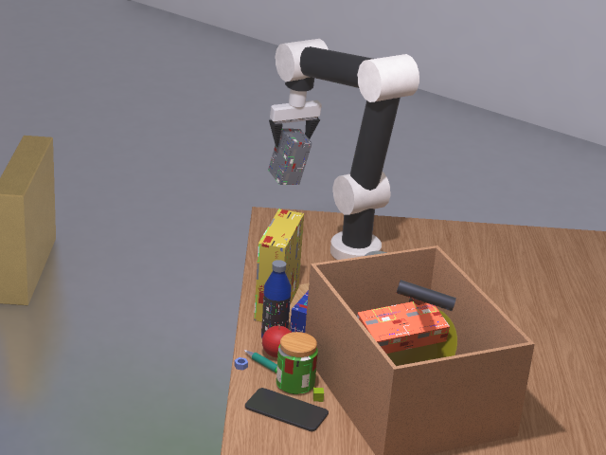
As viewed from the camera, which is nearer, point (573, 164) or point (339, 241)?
point (339, 241)

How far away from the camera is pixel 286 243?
269.1 cm

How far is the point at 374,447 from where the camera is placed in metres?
2.382

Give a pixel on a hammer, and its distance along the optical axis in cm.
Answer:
[425,296], 232.0 cm

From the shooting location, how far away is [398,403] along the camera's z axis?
2.298m

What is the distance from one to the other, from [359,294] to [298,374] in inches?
9.76

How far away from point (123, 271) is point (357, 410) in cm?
203.9

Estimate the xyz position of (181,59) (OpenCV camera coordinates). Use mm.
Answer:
(-612, -845, 6208)

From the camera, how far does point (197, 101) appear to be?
573.2 centimetres

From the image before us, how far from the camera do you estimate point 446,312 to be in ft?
8.752

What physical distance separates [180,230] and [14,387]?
3.657 ft

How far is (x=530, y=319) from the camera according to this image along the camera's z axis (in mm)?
2862

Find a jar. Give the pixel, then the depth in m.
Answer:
(296, 363), 2.498 m

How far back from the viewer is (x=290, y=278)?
2.789 meters

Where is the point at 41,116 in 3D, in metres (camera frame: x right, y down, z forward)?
(-1.159, -0.493, 5.468)

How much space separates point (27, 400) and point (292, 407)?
1.401 m

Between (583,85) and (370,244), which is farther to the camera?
(583,85)

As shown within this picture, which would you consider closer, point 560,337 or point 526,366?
point 526,366

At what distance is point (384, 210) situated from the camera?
4.878 metres
